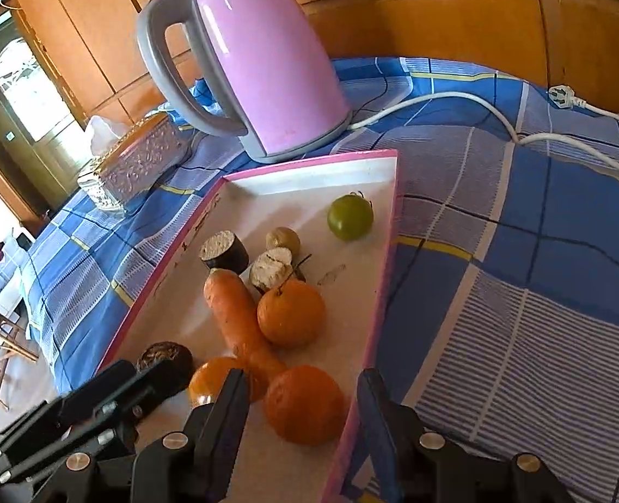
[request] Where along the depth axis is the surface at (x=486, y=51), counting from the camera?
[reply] Somewhere near 0.336 m.
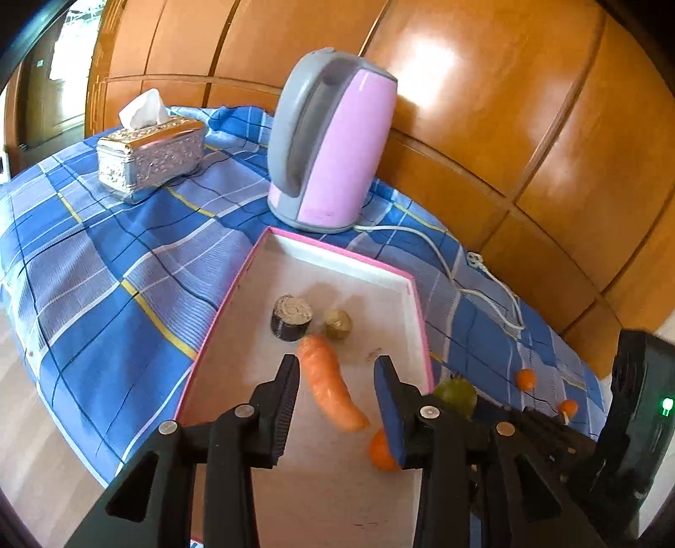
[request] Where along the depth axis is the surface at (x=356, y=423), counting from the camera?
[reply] Somewhere near 0.170 m.
